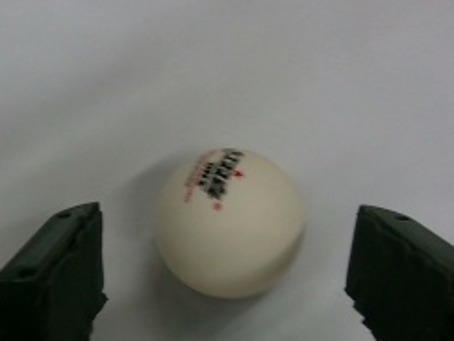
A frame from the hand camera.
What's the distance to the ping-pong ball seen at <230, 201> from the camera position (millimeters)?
Approximately 92 mm
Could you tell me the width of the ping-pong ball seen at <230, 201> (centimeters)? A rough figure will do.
Approximately 4 cm
